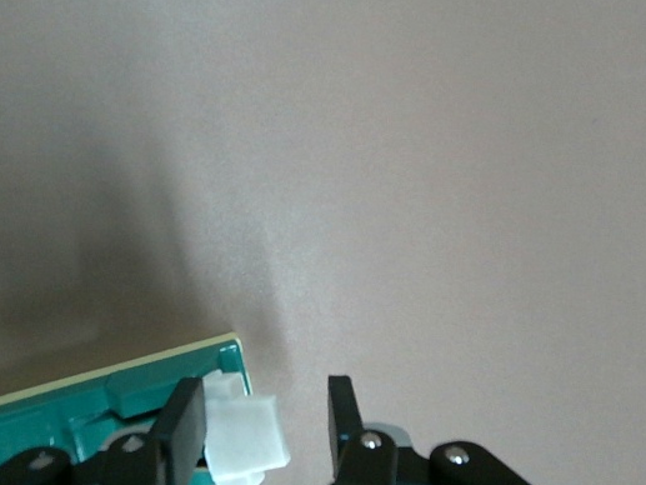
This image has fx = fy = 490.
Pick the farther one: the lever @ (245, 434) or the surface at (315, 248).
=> surface at (315, 248)
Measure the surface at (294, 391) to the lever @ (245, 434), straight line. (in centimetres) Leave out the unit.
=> 7.9
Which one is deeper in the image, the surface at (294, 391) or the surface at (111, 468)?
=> surface at (294, 391)
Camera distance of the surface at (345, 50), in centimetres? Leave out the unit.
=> 23.5
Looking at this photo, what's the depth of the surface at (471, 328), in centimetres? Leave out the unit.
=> 25.6
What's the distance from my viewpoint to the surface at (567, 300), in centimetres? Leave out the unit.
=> 27.3
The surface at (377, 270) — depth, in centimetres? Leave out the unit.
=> 24.0
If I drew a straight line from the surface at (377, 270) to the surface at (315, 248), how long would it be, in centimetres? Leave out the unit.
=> 3.4
